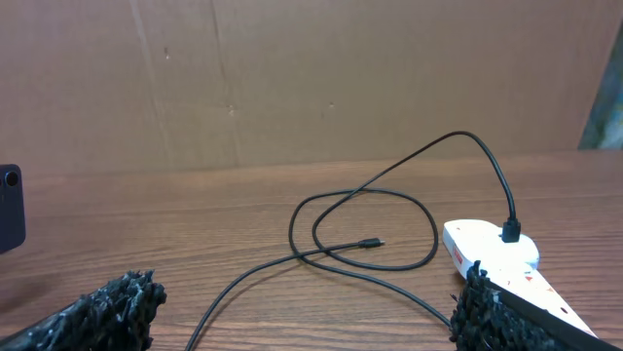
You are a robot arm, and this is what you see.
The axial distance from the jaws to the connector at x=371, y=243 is 248 millimetres.
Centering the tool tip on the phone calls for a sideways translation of 259 millimetres left.
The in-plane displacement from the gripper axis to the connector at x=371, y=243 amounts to 76 millimetres right and 168 millimetres down.
